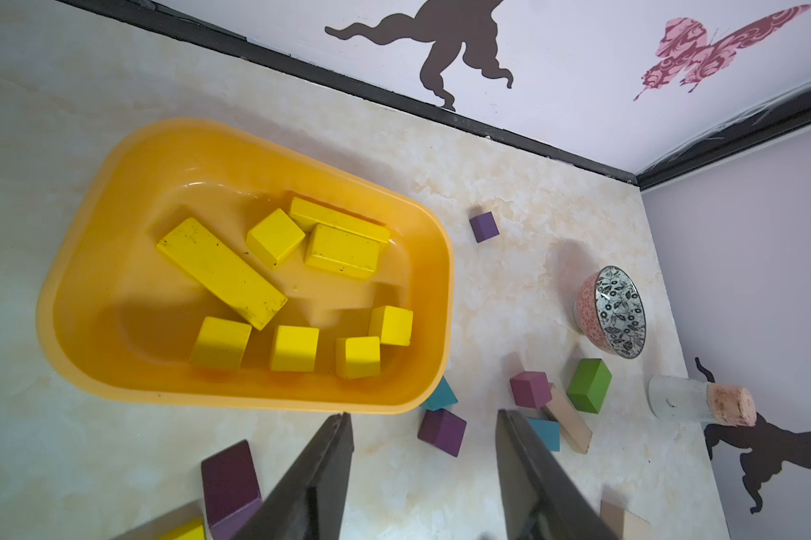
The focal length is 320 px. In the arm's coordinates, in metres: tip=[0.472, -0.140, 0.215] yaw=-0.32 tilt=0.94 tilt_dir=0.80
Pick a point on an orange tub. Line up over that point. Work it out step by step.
Orange tub: pixel (83, 217)
Going straight down, the gripper lands at: (316, 401)
Offset right in the image ≈ -0.132 m
Offset up in the image ≈ 0.090 m
Image right, in the arm's axes = (cos(yaw), sin(yaw)) = (cos(-0.32), sin(-0.32)) = (0.949, -0.315)
Image up, in the arm's axes = (-sin(yaw), cos(yaw)) = (0.315, 0.949)
Move = offset right · image right + offset up · image up = -0.132 · (0.949, -0.315) + 0.090 · (0.315, 0.949) = (-0.097, 0.127) m
Goal = tip + move = (0.472, -0.140) + (-0.097, 0.127) = (0.375, -0.013) m
Length of the move = √((-0.097)² + 0.127²) = 0.160 m
Already lined up (within 0.02 m)? 0.160 ≥ 0.02, so no
